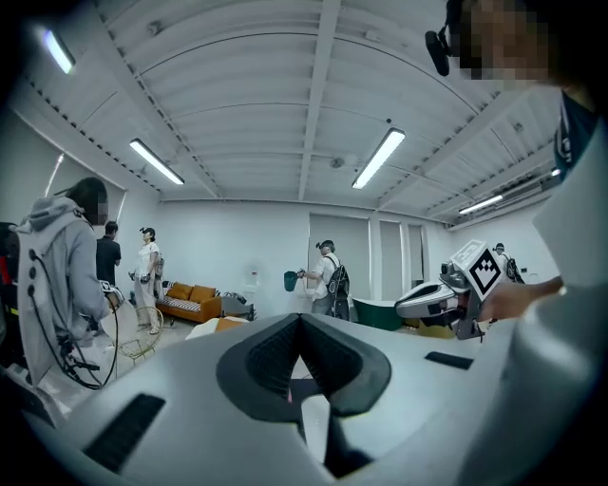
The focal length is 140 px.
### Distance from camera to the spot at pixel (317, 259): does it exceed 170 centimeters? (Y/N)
Y

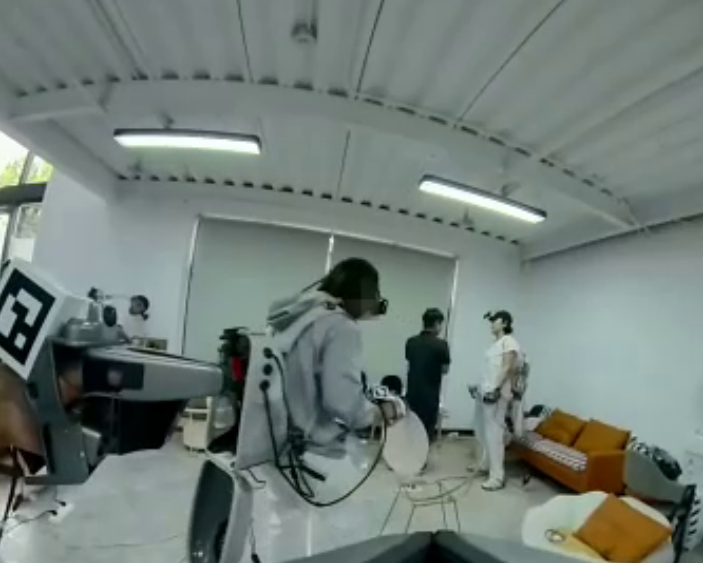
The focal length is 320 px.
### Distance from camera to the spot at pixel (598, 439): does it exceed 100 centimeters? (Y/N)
Y

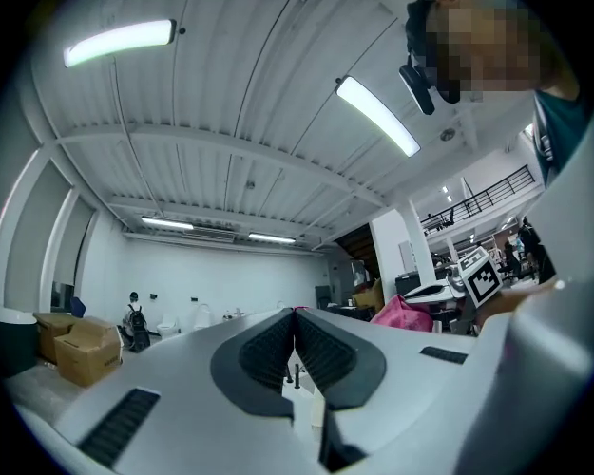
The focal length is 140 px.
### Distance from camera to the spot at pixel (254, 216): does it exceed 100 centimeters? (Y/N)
Y

